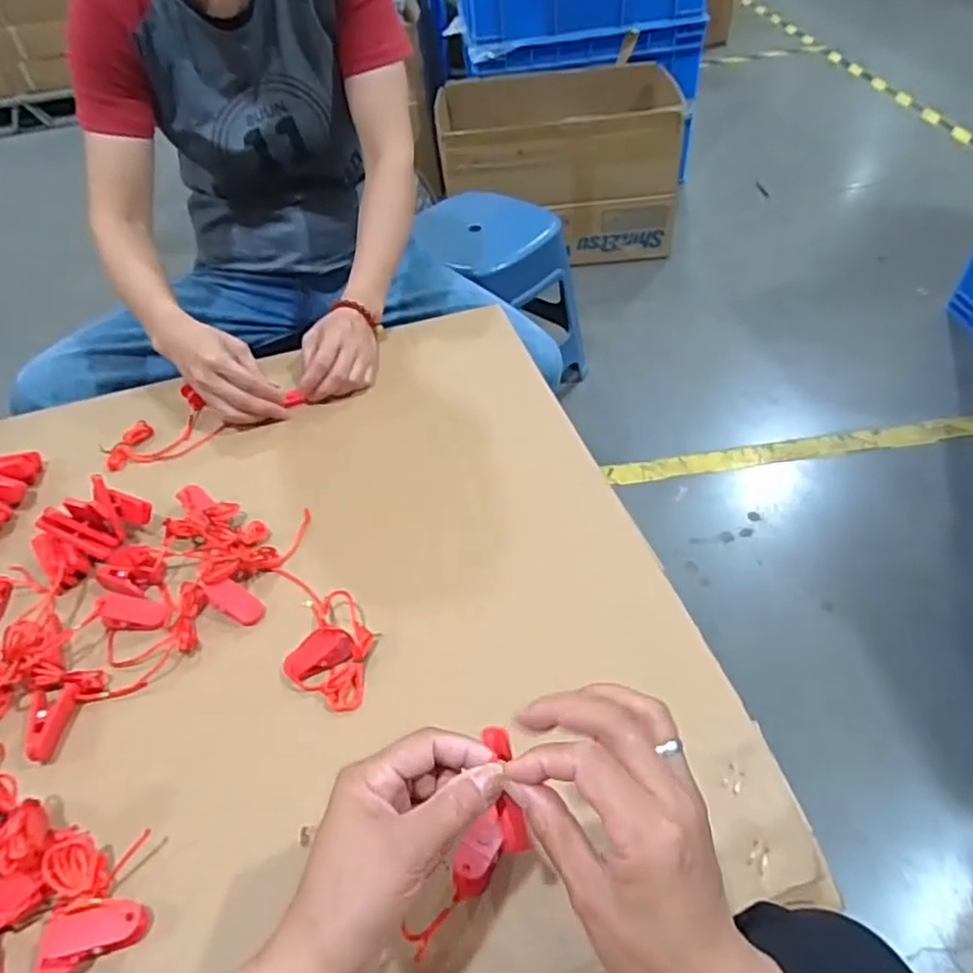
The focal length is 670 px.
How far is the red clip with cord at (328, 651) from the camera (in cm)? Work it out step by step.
Edges: (335, 590), (336, 712)
Actual span ~ 8.8 cm
Span in the image = sqrt((336 - 335)**2 + (712 - 590)**2) = 122 px
Depth = focal length * actual span / span in the image = 670 * 8.8 / 122 = 48.3 cm
